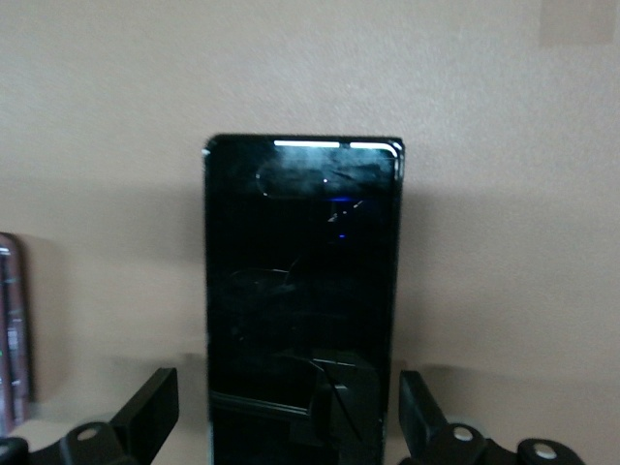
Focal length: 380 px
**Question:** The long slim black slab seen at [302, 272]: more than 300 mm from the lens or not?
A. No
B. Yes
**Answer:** A. No

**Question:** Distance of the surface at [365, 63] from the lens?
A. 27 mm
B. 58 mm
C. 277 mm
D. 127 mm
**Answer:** D. 127 mm

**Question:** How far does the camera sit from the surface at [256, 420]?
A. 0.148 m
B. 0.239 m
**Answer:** A. 0.148 m

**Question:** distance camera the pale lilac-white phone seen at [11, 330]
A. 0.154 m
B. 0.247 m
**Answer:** A. 0.154 m

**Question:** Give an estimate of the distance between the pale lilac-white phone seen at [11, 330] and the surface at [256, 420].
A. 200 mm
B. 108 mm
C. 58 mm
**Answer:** B. 108 mm

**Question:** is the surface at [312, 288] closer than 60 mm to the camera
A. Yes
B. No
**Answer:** B. No

